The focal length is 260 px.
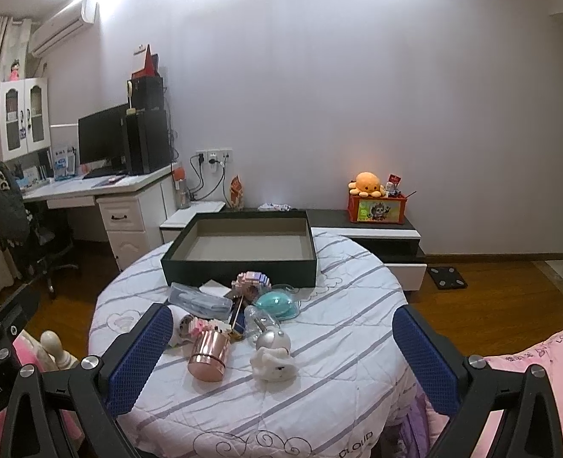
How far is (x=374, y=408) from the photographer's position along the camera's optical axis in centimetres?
24.1

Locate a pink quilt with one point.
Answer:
[562,366]

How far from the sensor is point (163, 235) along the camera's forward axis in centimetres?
144.3

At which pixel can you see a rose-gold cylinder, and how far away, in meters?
(209,356), 0.275 meters

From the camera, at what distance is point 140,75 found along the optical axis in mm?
1182

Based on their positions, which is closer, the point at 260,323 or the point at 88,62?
the point at 260,323

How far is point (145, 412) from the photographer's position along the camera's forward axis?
221mm

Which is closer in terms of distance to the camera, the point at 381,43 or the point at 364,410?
the point at 364,410

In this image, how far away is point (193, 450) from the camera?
0.645 feet

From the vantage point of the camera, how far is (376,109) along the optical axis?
140.6cm

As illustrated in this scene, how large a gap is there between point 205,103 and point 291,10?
809 millimetres

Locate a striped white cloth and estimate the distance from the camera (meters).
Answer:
(328, 366), 0.295 meters

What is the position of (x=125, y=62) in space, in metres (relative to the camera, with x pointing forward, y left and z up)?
(1.369, 1.121, 1.202)

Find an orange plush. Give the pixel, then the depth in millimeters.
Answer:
(366,183), 1393 millimeters

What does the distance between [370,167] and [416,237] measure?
53.6 centimetres

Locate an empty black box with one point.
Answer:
(242,247)

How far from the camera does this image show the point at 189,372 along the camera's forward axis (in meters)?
0.284

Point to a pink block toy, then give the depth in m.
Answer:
(252, 281), 0.413 m

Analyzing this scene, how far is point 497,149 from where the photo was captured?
1.367 metres

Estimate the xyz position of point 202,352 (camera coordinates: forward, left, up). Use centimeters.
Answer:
(27.7, 9.3, -14.6)

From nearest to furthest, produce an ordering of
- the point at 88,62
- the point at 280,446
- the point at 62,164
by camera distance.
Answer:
1. the point at 280,446
2. the point at 88,62
3. the point at 62,164

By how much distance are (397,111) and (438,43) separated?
615mm

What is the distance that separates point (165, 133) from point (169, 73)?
0.429 m
